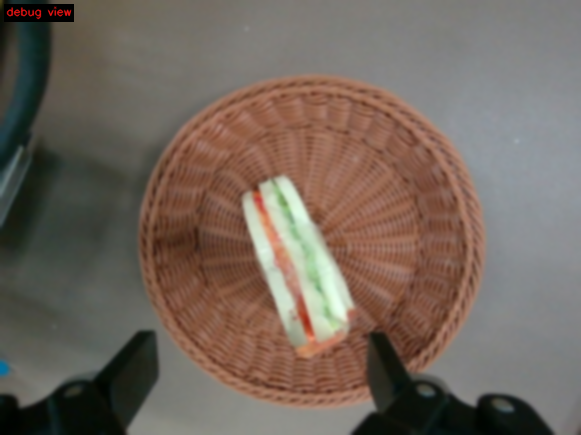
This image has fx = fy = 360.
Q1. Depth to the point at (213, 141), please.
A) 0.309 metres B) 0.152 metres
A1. A) 0.309 metres

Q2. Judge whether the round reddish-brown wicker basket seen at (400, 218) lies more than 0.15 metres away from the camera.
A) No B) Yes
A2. B) Yes

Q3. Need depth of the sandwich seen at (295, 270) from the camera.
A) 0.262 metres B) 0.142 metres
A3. A) 0.262 metres

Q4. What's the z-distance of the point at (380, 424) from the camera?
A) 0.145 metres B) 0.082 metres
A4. B) 0.082 metres

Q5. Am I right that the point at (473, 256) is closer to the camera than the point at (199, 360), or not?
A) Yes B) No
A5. A) Yes

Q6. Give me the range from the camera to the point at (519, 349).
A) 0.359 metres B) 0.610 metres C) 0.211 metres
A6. A) 0.359 metres

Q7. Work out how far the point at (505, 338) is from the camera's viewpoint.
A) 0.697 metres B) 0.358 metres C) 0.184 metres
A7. B) 0.358 metres

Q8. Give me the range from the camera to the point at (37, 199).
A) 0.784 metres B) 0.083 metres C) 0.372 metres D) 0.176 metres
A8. C) 0.372 metres

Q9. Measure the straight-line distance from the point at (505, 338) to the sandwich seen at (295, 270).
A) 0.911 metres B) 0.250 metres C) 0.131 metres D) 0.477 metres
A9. B) 0.250 metres

